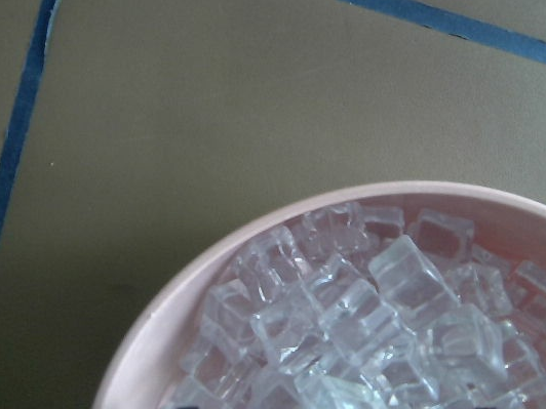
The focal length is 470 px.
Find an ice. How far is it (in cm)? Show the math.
Position in the image: (410, 281)
Edges: (385, 250), (436, 316)
Span in the image = sqrt((436 - 385)^2 + (316 - 250)^2) = 83 px
Actual span ≈ 2.9 cm
Distance from the camera = focal length * actual span / span in the image = 470 * 2.9 / 83 = 16.4 cm
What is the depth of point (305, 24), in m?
0.229
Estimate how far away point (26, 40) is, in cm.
23.0
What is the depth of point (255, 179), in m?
0.236
